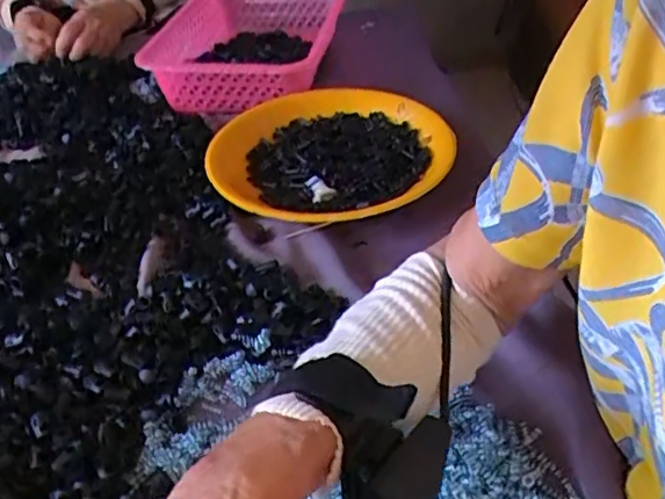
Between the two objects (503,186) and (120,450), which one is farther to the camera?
(120,450)

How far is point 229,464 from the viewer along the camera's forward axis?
0.267m

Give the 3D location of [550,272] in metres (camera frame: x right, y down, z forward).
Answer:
(0.117, 0.012, 0.347)

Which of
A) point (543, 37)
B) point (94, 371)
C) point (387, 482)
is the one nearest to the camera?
point (387, 482)

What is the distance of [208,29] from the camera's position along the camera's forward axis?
0.859 metres

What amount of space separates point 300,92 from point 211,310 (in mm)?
339

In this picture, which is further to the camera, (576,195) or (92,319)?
(92,319)

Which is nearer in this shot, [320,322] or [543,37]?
[320,322]

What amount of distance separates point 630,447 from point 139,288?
0.396m

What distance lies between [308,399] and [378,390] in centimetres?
3.3

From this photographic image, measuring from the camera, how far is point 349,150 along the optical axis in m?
0.669

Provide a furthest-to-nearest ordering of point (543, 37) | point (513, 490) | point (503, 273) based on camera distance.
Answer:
1. point (543, 37)
2. point (513, 490)
3. point (503, 273)

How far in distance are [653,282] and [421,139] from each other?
1.354 feet

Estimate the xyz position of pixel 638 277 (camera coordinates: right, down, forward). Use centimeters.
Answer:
(14.3, 1.3, 30.1)

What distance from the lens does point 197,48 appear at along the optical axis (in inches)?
33.86

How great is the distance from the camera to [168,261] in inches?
22.82

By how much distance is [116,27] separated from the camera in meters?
1.046

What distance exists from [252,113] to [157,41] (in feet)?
0.571

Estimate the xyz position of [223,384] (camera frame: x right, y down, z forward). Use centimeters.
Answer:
(-8.0, 9.9, 47.3)

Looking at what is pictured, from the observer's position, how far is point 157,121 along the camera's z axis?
741 mm

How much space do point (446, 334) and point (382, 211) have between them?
0.749ft

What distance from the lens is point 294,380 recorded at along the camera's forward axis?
31.3 centimetres

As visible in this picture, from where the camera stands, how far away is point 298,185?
642 mm
